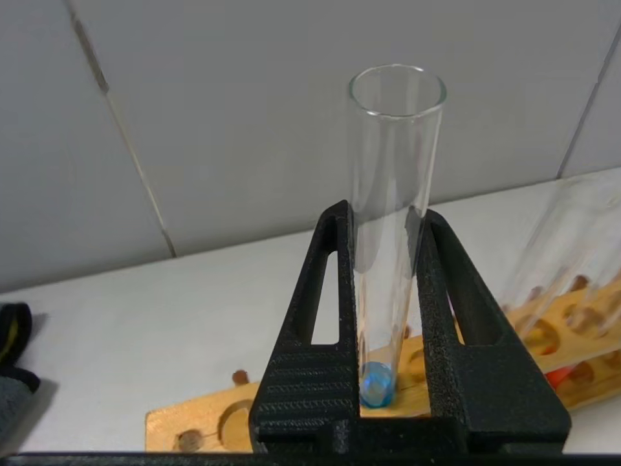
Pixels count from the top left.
deeper object, the spot at (553, 193) vs the spot at (599, 373) ... the spot at (553, 193)
range to the spot at (129, 130) ... 0.307 m
estimated depth of the spot at (594, 46) ... 0.328 m
line length the spot at (218, 356) to the spot at (129, 130) ... 0.174 m
the spot at (218, 356) z distance from camera ... 0.308 m
the spot at (231, 350) camera depth ... 0.311 m
distance from camera to the spot at (106, 366) ... 0.311 m
